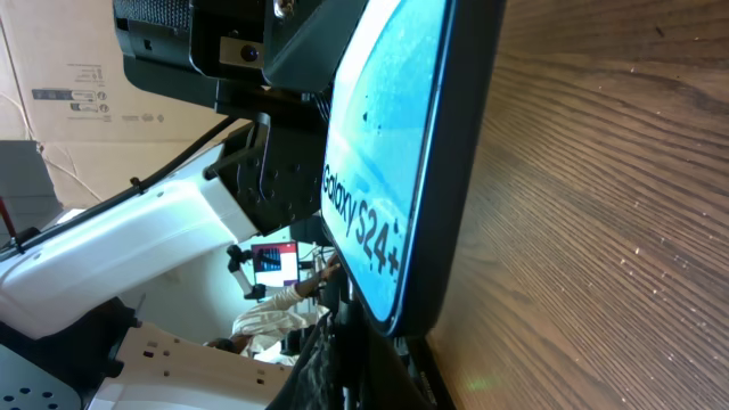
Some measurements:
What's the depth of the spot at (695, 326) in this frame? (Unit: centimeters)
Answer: 15.4 cm
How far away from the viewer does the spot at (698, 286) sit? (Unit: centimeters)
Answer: 15.2 cm
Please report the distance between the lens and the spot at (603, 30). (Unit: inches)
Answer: 7.6 in
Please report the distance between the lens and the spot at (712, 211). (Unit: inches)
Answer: 5.8 in
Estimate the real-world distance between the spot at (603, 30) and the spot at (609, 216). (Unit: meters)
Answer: 0.099 m
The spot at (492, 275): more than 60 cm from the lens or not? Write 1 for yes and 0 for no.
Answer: 0
